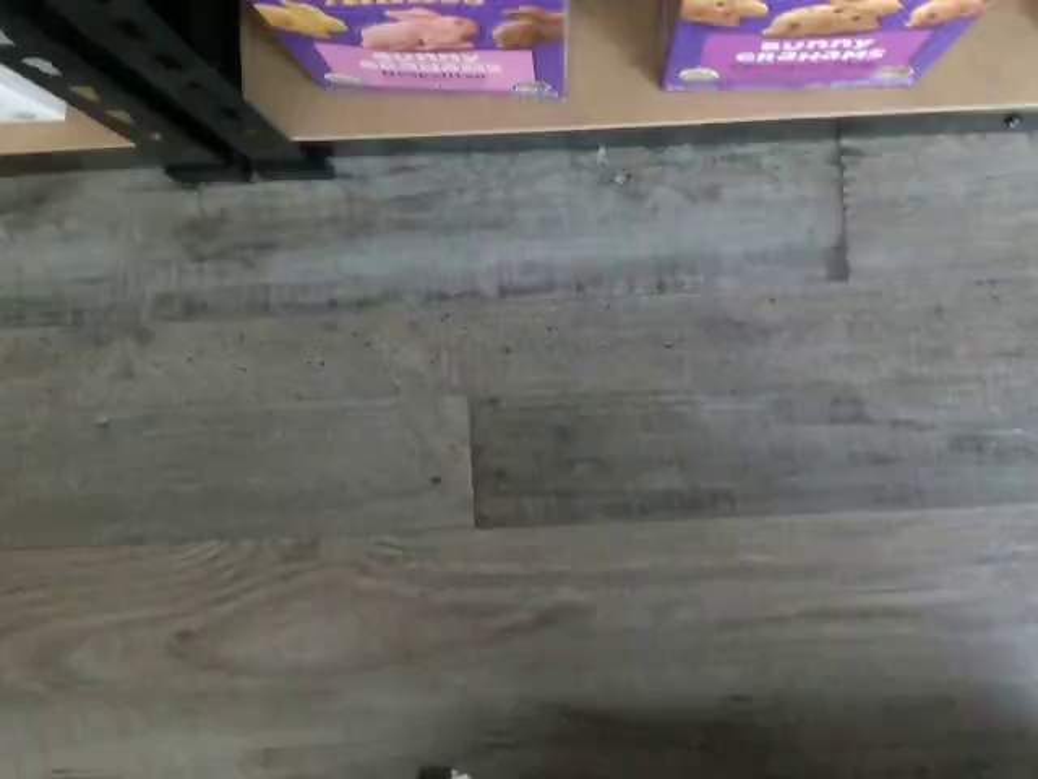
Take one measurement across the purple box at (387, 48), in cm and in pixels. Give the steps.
Real span ≈ 13.6 cm
Opposite edges: (289, 48), (565, 48)
Span in pixels = 565 - 289 = 276 px
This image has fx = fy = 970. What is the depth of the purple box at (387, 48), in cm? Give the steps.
Depth = focal length · real span / span in pixels = 970 · 13.6 / 276 = 47.8 cm
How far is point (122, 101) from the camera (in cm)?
48.3
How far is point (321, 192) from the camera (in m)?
0.632
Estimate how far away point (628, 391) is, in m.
0.616
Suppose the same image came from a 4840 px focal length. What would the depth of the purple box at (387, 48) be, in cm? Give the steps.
Depth = focal length · real span / span in pixels = 4840 · 13.6 / 276 = 238.5 cm
